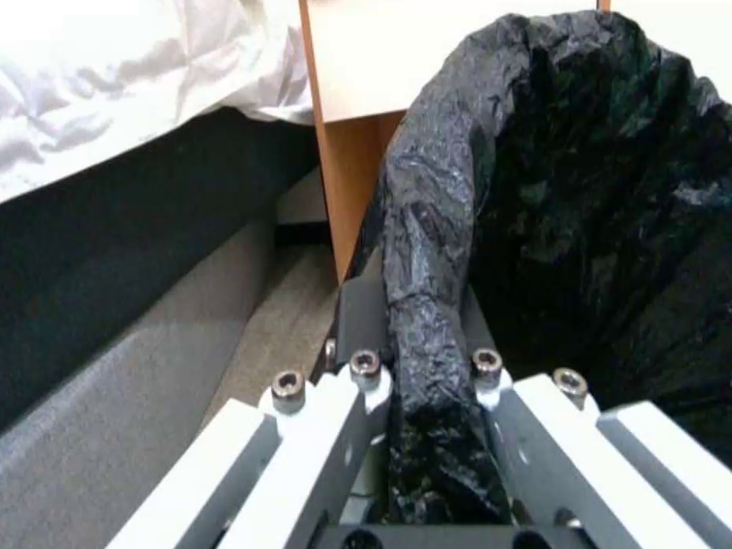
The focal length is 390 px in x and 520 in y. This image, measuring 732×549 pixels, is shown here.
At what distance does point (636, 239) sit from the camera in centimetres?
19.1

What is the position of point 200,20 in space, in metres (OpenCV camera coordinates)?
(-0.162, -0.187, 0.374)

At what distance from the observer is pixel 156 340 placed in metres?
0.448

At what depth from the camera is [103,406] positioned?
0.366 m

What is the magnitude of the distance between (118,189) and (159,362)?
0.165 metres

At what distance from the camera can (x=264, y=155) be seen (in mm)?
617

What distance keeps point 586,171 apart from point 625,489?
14.9 centimetres

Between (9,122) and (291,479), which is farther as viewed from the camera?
(9,122)

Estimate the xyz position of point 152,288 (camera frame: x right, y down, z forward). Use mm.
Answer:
(-234, 12, 422)

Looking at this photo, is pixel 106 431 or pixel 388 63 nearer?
pixel 106 431

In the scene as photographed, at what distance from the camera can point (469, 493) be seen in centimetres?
8.6

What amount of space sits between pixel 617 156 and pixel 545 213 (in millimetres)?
36

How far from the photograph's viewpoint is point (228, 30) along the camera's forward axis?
0.409 m

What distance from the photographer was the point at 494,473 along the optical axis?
0.279ft

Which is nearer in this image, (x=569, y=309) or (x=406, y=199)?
(x=406, y=199)

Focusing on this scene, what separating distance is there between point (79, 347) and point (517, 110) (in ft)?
1.255

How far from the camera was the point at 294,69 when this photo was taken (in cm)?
61.7

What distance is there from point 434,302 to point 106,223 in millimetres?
367

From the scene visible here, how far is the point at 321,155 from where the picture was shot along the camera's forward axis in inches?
24.03

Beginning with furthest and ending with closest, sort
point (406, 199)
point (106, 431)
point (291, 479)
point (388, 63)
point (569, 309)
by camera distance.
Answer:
point (388, 63)
point (106, 431)
point (569, 309)
point (406, 199)
point (291, 479)

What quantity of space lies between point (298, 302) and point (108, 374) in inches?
17.68

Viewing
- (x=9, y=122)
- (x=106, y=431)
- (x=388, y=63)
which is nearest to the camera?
(x=9, y=122)

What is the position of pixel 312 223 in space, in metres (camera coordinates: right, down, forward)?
(-0.141, -0.102, 1.025)
